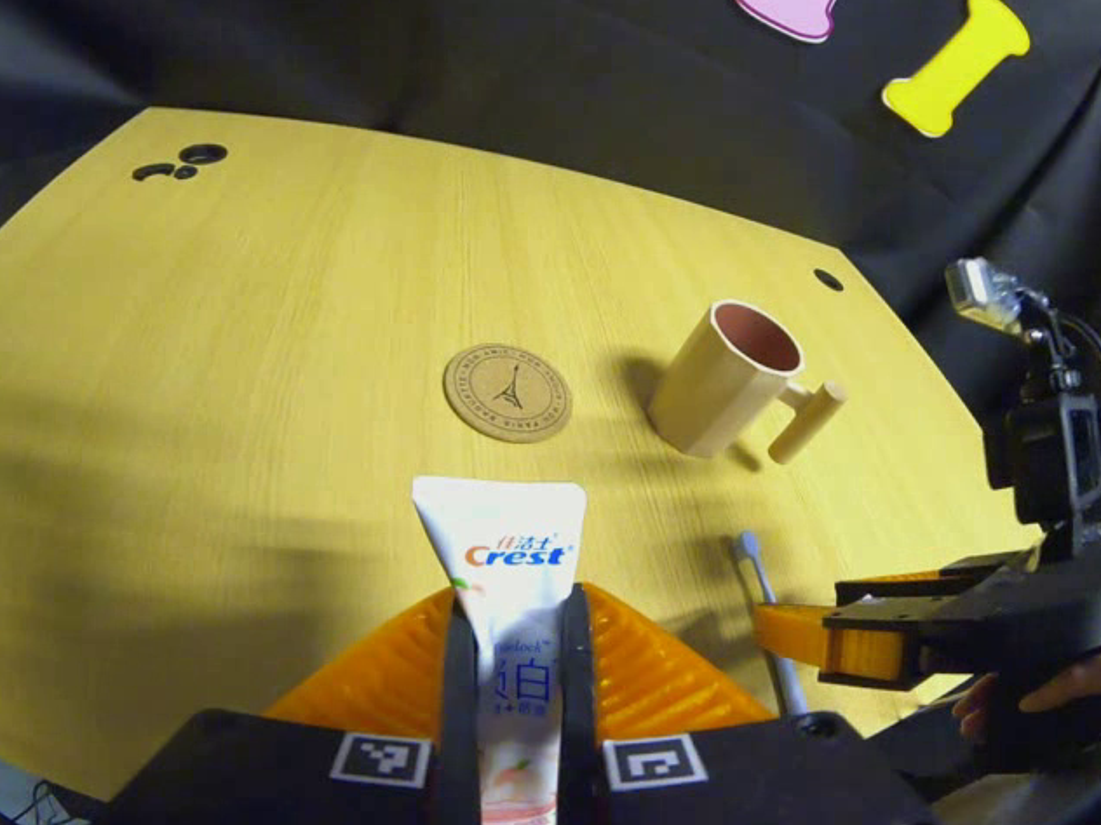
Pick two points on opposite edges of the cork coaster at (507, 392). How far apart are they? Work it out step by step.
Real span ≈ 9.1 cm
Opposite edges: (445, 393), (570, 393)
Apparent span = 570 − 445 = 125 px
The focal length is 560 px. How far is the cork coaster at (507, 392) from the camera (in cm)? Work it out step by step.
Distance from the camera = focal length × real span ÷ apparent span = 560 × 9.1 ÷ 125 = 40.8 cm
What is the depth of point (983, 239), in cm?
76.3
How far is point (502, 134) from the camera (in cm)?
64.2
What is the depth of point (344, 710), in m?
0.076
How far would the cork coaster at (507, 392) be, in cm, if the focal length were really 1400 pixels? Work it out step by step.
Distance from the camera = focal length × real span ÷ apparent span = 1400 × 9.1 ÷ 125 = 101.9 cm
